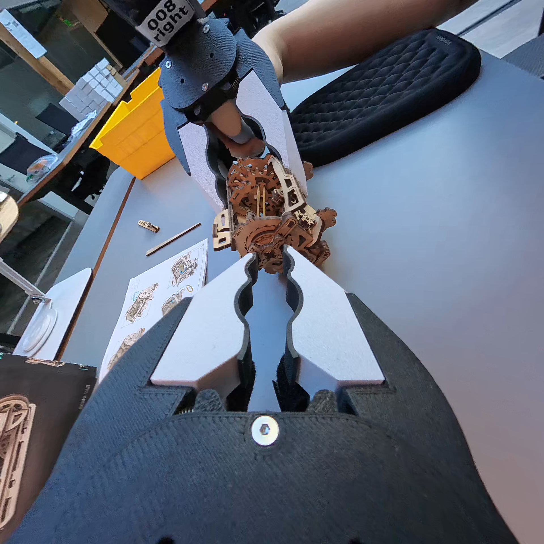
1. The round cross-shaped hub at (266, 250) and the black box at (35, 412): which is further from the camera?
The black box
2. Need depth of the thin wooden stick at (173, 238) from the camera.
32.1 cm
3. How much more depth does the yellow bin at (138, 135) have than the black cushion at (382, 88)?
21.7 cm
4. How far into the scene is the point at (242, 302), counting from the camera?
10.1 cm
